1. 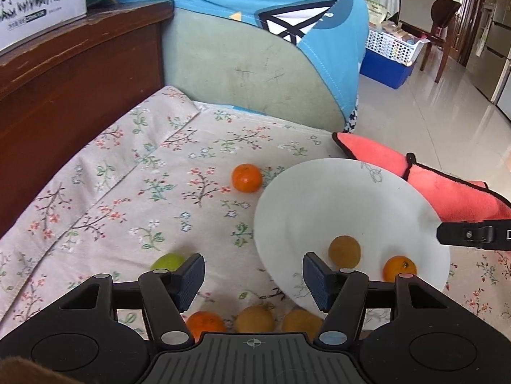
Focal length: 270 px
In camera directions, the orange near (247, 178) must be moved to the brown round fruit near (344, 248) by 8.2 cm right, 6.2 cm down and 6.5 cm back.
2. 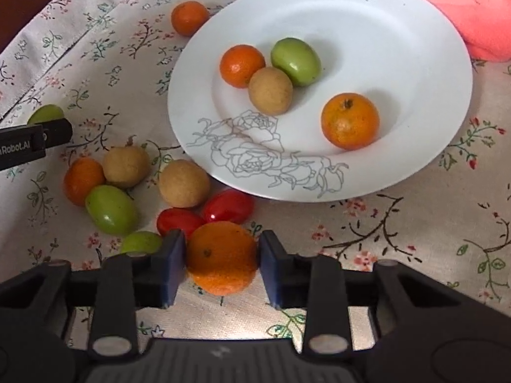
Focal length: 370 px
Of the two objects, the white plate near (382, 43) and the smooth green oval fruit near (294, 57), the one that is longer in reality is the white plate.
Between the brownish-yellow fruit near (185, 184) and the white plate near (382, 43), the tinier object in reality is the brownish-yellow fruit.
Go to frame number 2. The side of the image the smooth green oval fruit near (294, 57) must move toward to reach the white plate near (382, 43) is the right.
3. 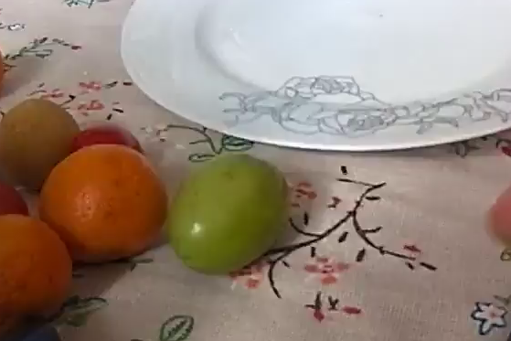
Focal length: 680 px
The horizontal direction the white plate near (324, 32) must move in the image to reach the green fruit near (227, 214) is left.
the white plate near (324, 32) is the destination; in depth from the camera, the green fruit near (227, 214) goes farther
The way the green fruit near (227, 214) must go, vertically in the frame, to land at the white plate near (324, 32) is up.
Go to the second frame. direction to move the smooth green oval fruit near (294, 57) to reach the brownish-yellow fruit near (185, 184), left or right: left
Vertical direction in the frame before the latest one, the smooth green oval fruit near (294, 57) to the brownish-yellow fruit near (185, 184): down.
